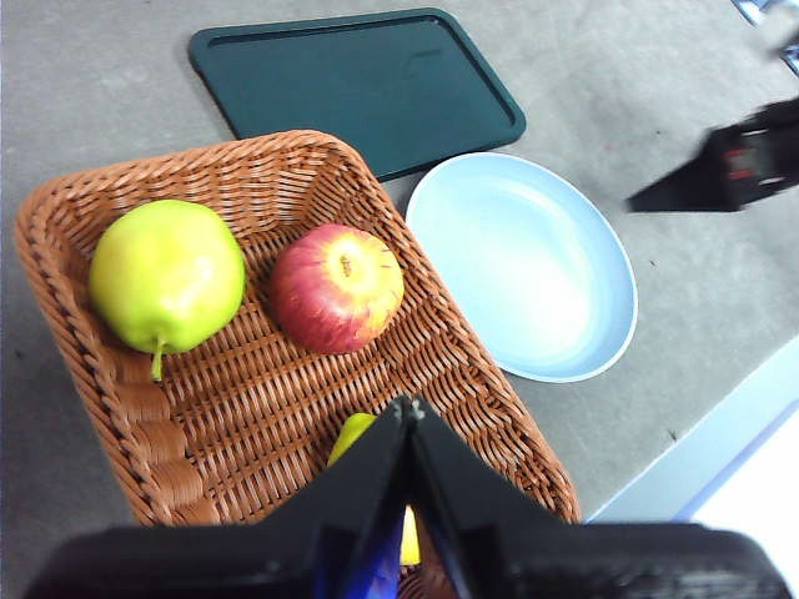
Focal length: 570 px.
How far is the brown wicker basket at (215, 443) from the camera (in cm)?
29.5
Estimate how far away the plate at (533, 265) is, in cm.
45.0
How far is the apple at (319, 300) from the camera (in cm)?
31.7
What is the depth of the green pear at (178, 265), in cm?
27.6
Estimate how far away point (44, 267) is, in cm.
26.4
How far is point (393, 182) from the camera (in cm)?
45.3
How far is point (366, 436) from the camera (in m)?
0.108
